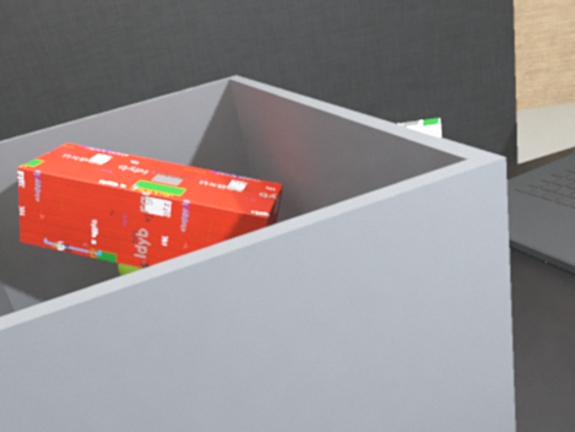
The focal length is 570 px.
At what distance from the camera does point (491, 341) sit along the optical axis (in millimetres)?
273

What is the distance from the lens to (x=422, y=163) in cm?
28.4

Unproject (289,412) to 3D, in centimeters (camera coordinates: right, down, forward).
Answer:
(0.1, 8.5, 24.4)

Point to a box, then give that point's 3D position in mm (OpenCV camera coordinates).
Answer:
[136, 205], at (-118, -8, 442)

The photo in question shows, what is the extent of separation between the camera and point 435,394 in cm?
27.1

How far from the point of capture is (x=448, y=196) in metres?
0.238

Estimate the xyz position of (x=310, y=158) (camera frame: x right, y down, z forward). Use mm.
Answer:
(17, -42, 431)

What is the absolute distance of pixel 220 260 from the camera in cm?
21.0

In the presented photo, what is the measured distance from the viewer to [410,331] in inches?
9.97

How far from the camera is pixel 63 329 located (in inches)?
7.73

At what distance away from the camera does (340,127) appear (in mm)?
363
